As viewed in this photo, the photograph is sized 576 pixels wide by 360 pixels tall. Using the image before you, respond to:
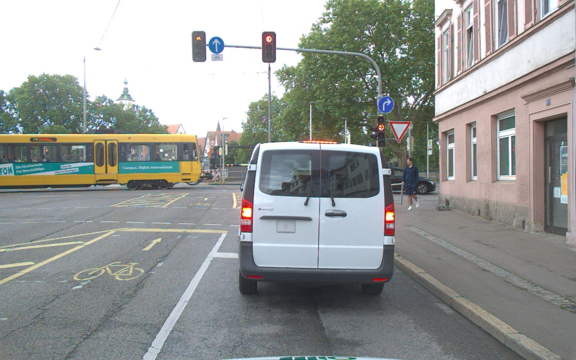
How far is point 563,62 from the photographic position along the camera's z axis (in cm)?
997

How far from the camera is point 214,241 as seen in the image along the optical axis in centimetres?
1035

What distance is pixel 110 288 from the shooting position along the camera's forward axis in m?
6.40

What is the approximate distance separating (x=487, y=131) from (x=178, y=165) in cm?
2151

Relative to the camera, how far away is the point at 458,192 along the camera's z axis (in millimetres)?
17244

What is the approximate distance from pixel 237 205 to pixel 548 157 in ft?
37.8

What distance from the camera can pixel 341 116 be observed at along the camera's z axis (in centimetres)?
4198

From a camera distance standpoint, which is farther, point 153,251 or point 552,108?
point 552,108

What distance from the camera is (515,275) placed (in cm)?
734

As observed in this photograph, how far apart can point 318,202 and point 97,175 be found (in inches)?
1101

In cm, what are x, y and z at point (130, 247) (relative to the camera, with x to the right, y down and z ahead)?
(-316, 131, 946)

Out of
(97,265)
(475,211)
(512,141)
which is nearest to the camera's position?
(97,265)

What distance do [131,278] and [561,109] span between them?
914 cm

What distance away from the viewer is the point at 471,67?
15904 millimetres

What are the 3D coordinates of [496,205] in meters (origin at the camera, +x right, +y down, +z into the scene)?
(5.80, 0.77, 13.77)

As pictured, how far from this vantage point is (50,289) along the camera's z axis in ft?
20.5

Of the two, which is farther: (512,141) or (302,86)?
(302,86)

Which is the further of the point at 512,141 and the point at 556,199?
the point at 512,141

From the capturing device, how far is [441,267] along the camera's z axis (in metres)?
7.60

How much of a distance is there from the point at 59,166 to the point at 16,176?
252 centimetres

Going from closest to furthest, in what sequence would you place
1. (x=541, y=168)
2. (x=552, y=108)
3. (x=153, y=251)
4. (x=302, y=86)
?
(x=153, y=251) → (x=552, y=108) → (x=541, y=168) → (x=302, y=86)

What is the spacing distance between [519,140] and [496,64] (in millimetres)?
2553

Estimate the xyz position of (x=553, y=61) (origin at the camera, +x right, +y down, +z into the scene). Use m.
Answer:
(5.62, -2.37, 10.44)
